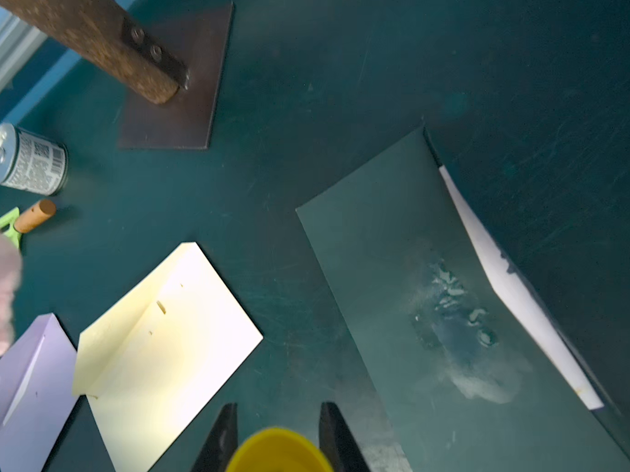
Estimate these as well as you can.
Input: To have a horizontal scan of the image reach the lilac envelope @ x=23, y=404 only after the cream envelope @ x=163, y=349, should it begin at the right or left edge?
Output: right
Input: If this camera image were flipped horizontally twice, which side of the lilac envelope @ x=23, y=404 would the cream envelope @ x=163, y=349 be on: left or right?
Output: right
